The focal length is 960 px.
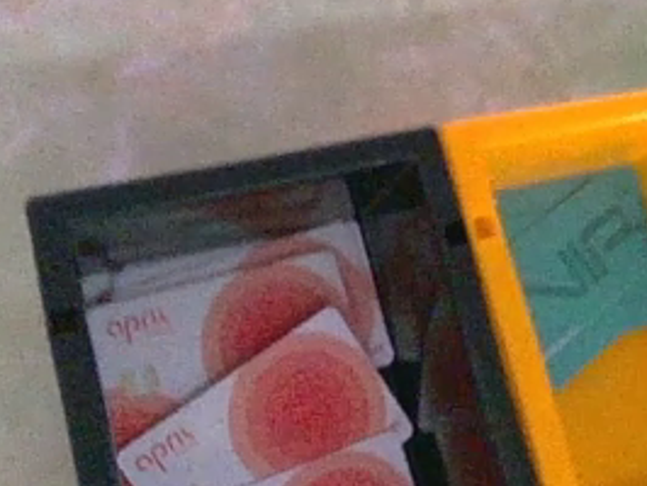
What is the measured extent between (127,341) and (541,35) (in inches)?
8.29

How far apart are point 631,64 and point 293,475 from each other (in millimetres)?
225

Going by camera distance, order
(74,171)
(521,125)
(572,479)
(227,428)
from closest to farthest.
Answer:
1. (572,479)
2. (521,125)
3. (227,428)
4. (74,171)

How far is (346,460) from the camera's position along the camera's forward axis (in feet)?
1.081

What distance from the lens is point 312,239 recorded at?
0.345 m

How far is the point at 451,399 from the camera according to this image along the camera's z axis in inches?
11.82

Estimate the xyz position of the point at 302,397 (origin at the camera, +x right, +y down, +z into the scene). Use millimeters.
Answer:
(-6, 52, 330)

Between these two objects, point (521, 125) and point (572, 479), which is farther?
point (521, 125)

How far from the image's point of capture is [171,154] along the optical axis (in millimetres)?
353

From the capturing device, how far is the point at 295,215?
0.316 meters

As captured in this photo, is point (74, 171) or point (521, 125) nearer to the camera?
point (521, 125)

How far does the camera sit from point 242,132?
36.0 cm

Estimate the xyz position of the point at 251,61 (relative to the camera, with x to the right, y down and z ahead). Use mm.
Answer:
(-27, -70, 368)

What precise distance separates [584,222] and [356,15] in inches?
4.86

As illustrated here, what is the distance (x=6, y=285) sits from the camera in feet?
1.089

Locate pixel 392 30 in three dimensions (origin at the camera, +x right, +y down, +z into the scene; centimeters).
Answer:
(2.8, -8.7, 38.3)

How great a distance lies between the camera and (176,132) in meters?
0.355

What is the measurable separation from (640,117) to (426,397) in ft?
0.389

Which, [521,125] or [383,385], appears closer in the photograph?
[521,125]

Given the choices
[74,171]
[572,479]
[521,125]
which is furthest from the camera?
[74,171]

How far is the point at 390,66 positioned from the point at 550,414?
0.163 metres

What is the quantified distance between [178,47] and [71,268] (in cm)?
13.2

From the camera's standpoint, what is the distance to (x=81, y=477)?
250 millimetres
